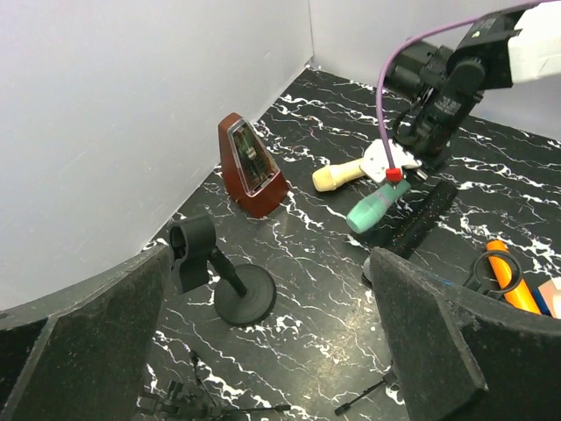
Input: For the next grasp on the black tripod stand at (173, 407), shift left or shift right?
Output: Left
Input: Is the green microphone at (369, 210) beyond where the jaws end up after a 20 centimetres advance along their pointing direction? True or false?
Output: True
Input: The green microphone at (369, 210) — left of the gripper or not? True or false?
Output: False
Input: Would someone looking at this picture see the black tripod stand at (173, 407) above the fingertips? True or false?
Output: False
